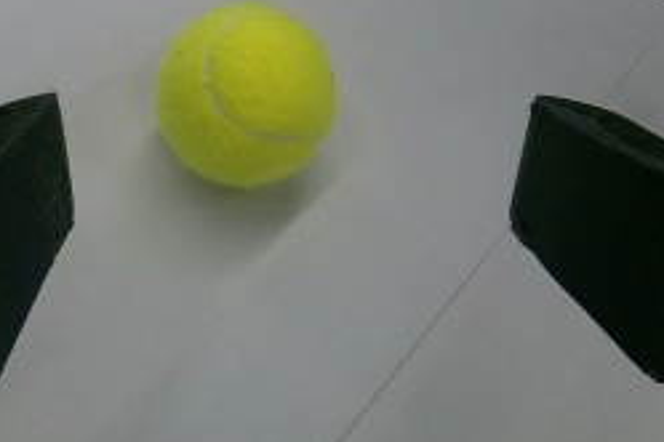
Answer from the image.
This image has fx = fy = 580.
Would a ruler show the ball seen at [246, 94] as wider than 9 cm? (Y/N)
N
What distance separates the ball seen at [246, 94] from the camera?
In this image, the depth of the ball seen at [246, 94] is roughly 0.187 m.
